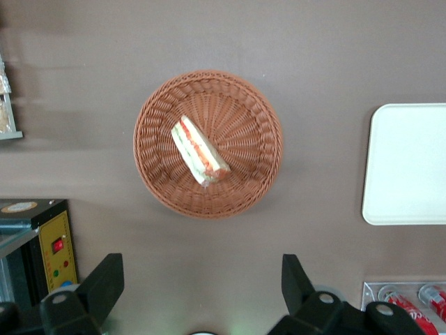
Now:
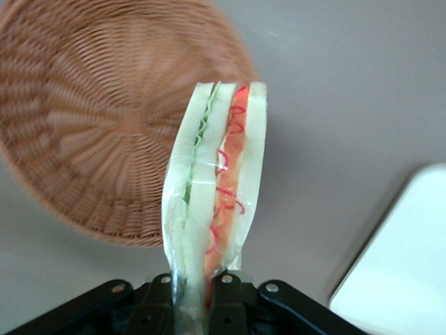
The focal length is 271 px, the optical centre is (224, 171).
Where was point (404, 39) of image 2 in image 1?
[331, 52]
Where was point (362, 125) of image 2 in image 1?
[331, 102]
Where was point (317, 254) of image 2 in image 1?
[340, 187]
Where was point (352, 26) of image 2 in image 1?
[302, 57]
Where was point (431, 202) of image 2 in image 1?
[391, 128]
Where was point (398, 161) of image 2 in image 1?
[360, 113]
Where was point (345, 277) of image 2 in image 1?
[364, 195]
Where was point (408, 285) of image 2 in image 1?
[406, 185]
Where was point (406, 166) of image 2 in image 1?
[366, 114]
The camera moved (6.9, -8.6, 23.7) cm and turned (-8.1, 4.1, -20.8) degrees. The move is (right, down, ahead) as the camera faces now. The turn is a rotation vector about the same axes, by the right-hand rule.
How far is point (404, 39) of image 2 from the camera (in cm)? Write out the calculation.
In image 1: (331, 52)
Lens distortion: small
Without the rotation = (331, 52) rotated by (8.1, -4.1, 20.8) degrees = (358, 54)
Shift in x = 358 - 404 = -46 px
Pixels from centre = 358 - 224 = 134 px
Depth = (focal length * move right - pixels from centre * move ahead) / shift = (271 * 6.9 - 134 * 23.7) / (-46) = (1869.9 - 3175.8) / (-46) = -1305.9 / (-46) = 28.4 cm
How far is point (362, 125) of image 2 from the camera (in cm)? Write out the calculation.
In image 1: (331, 102)
Lens distortion: small
Without the rotation = (331, 102) rotated by (8.1, -4.1, 20.8) degrees = (337, 103)
Shift in x = 337 - 362 = -25 px
Pixels from centre = 337 - 224 = 113 px
Depth = (focal length * move right - pixels from centre * move ahead) / shift = (271 * 6.9 - 113 * 23.7) / (-25) = (1869.9 - 2678.1) / (-25) = -808.2 / (-25) = 32.3 cm
